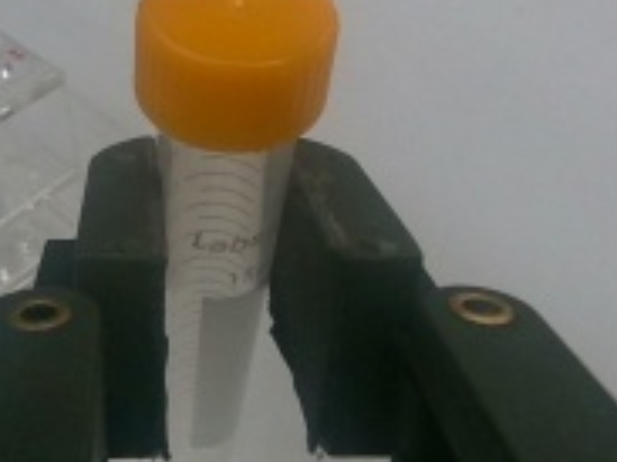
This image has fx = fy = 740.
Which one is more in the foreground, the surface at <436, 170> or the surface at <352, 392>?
surface at <352, 392>
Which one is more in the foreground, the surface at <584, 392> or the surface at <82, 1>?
surface at <584, 392>
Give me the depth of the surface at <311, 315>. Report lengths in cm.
8.5
